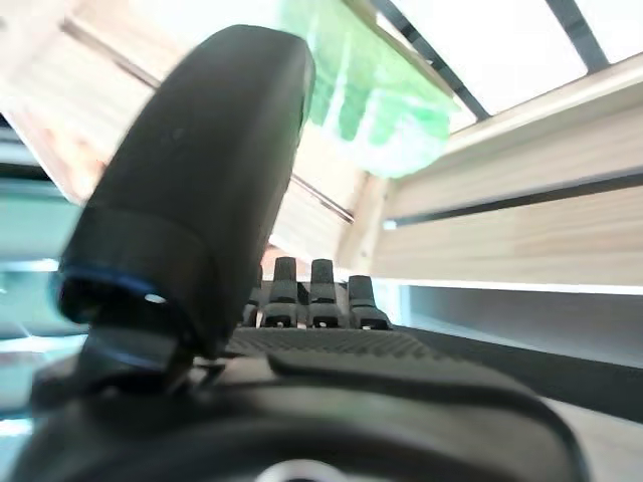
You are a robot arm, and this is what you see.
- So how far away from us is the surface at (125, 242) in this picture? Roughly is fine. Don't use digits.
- two inches
